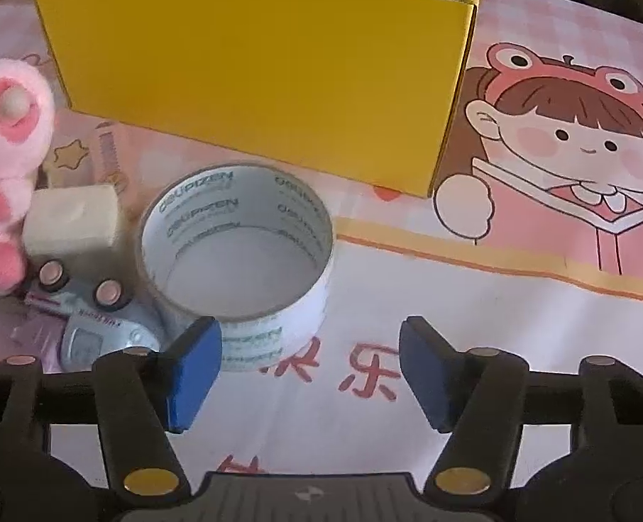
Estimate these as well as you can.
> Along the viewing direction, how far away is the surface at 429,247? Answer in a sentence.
The camera is separated from the surface at 429,247 by 10.3 in.
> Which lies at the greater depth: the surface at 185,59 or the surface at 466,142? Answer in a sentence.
Of the surface at 185,59 and the surface at 466,142, the camera is farther from the surface at 466,142.
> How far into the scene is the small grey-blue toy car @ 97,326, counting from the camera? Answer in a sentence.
The small grey-blue toy car @ 97,326 has a depth from the camera of 7.4 in.
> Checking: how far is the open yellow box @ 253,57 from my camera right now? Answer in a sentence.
The range from the camera to the open yellow box @ 253,57 is 9.2 in.
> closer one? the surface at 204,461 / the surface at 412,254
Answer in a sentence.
In the depth comparison of the surface at 204,461 and the surface at 412,254, the closer one is the surface at 204,461.
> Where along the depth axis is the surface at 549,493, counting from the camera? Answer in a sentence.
The distance between the camera and the surface at 549,493 comes out to 2.1 in.
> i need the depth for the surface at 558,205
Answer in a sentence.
The surface at 558,205 appears at a camera distance of 11.0 in.
